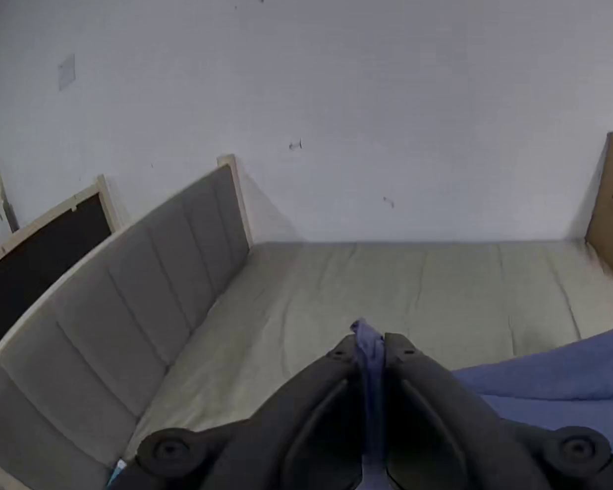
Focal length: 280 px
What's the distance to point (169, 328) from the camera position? 70.3 cm
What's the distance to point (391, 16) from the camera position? 65.2 cm
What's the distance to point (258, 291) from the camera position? 91.8 cm
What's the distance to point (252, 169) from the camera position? 105.1 cm
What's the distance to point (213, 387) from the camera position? 62.1 cm
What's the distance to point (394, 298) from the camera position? 78.4 cm
